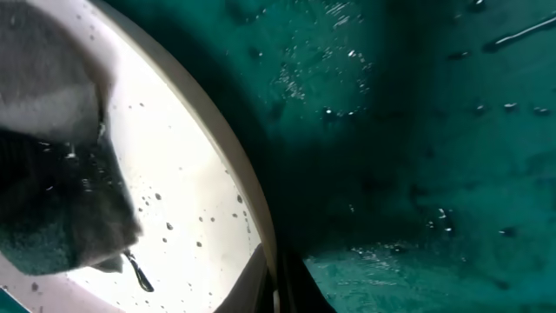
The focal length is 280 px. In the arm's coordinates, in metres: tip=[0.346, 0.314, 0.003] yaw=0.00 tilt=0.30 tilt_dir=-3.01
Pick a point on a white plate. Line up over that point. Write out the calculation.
White plate: pixel (175, 175)
Going straight down, the gripper lands at: (278, 250)
Gap right in the picture ≈ -0.037 m
Gap up in the picture ≈ 0.024 m
Picture right, in the arm's axes = (cos(yaw), sin(yaw)) = (cos(0.00), sin(0.00)) = (1.000, 0.000)
Picture up, in the arm's axes = (-sin(yaw), cos(yaw)) = (0.000, 1.000)
Move = gap right × picture right + gap up × picture up = -0.037 × (1.000, 0.000) + 0.024 × (0.000, 1.000) = (-0.037, 0.024) m
New position = tip + move = (0.346, 0.314) + (-0.037, 0.024) = (0.309, 0.338) m
Distance to move = √((-0.037)² + 0.024²) = 0.044 m
Lined up before the move (within 0.02 m)? 0.044 ≥ 0.02, so no
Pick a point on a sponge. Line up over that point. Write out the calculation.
Sponge: pixel (52, 175)
Going straight down, the gripper lands at: (278, 250)
Gap right in the picture ≈ -0.083 m
Gap up in the picture ≈ 0.022 m
Picture right, in the arm's axes = (cos(yaw), sin(yaw)) = (cos(0.00), sin(0.00)) = (1.000, 0.000)
Picture up, in the arm's axes = (-sin(yaw), cos(yaw)) = (0.000, 1.000)
Move = gap right × picture right + gap up × picture up = -0.083 × (1.000, 0.000) + 0.022 × (0.000, 1.000) = (-0.083, 0.022) m
New position = tip + move = (0.346, 0.314) + (-0.083, 0.022) = (0.263, 0.336) m
Distance to move = √((-0.083)² + 0.022²) = 0.086 m
Lined up before the move (within 0.02 m)? 0.086 ≥ 0.02, so no
